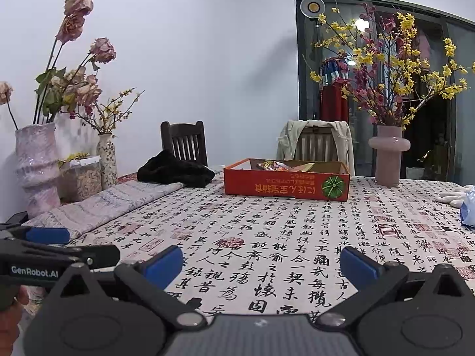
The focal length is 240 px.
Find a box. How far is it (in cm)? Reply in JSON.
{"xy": [327, 181], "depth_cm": 57.5}
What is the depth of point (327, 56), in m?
2.01
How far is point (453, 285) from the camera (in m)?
0.06
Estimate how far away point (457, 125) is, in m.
1.82
